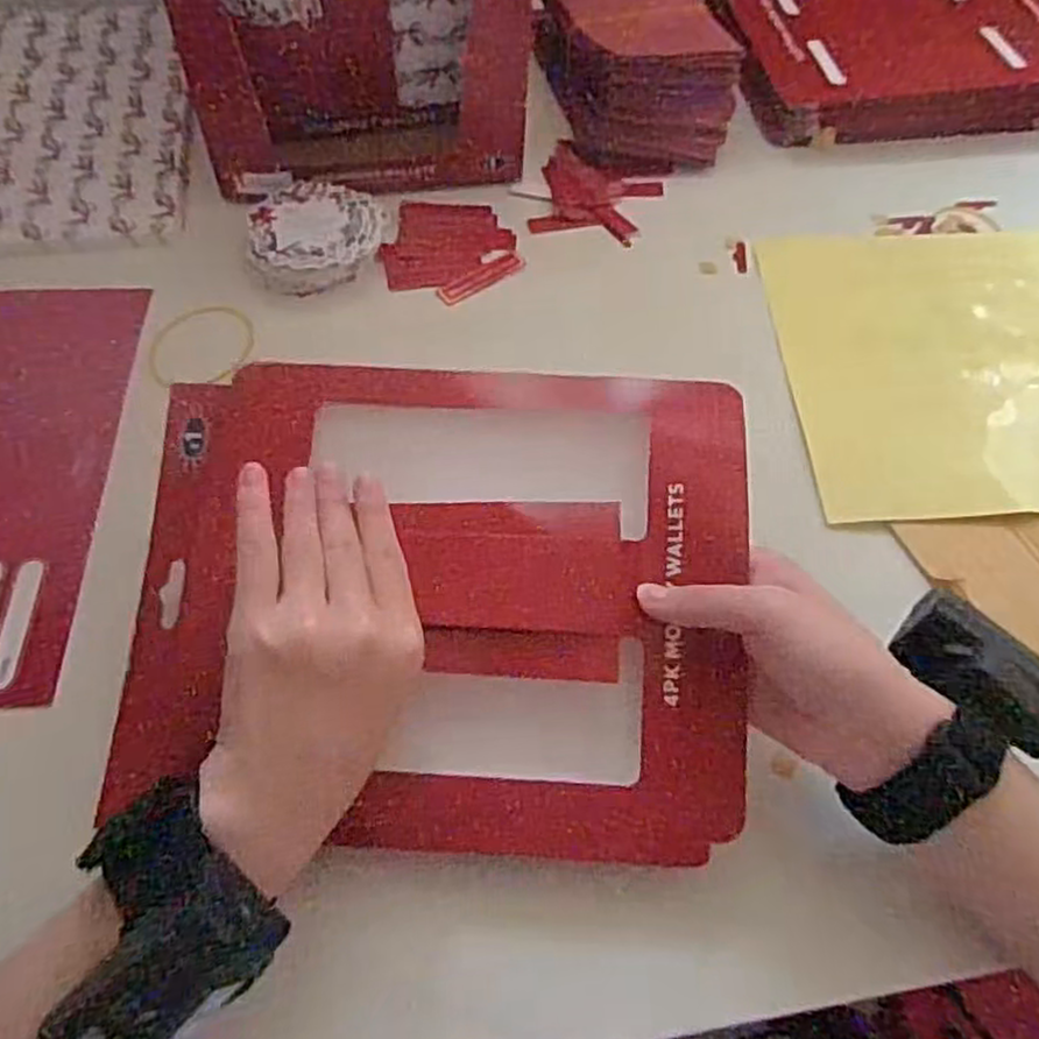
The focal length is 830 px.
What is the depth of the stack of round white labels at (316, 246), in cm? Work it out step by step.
Edge pixels: (247, 238), (382, 238)
True span ≈ 8.3 cm
Span in pixels = 382 − 247 = 135 px
Distance from the camera = focal length × true span / span in pixels = 830 × 8.3 / 135 = 51.0 cm
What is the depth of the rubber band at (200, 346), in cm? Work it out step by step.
Edge pixels: (148, 347), (254, 347)
True span ≈ 6.2 cm
Span in pixels = 254 − 148 = 106 px
Distance from the camera = focal length × true span / span in pixels = 830 × 6.2 / 106 = 48.5 cm
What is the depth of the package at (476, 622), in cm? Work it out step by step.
Edge pixels: (126, 667), (743, 667)
True span ≈ 25.4 cm
Span in pixels = 743 − 126 = 617 px
Distance from the camera = focal length × true span / span in pixels = 830 × 25.4 / 617 = 34.2 cm
